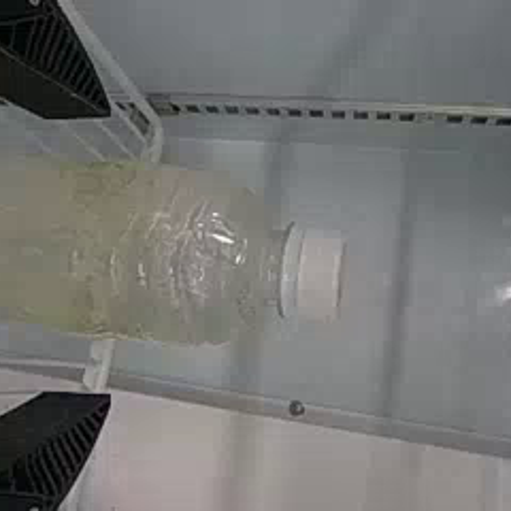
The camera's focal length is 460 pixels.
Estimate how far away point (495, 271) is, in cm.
29.1
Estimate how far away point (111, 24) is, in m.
0.246
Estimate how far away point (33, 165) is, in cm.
15.4
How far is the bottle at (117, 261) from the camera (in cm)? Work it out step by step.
True size ≈ 5.5 cm
Edge pixels: (111, 334), (126, 162)
Size in pixels = sqrt((126 - 111)^2 + (334 - 162)^2) = 173 px
Depth = focal length * true size / size in pixels = 460 * 5.5 / 173 = 14.6 cm
